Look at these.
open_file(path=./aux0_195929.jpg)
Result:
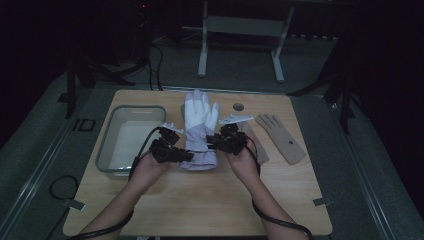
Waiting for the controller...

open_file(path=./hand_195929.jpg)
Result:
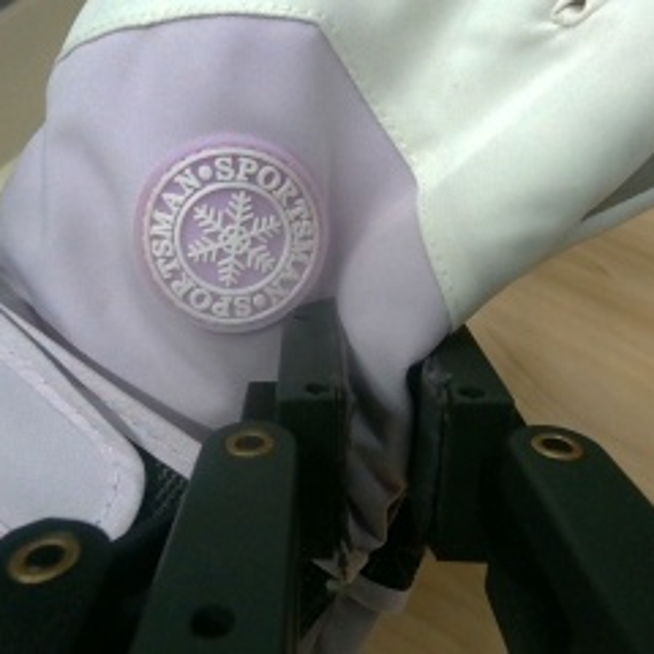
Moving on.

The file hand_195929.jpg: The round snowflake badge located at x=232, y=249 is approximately 3 centimeters in width.
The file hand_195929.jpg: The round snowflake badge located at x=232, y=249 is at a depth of 9 centimeters.
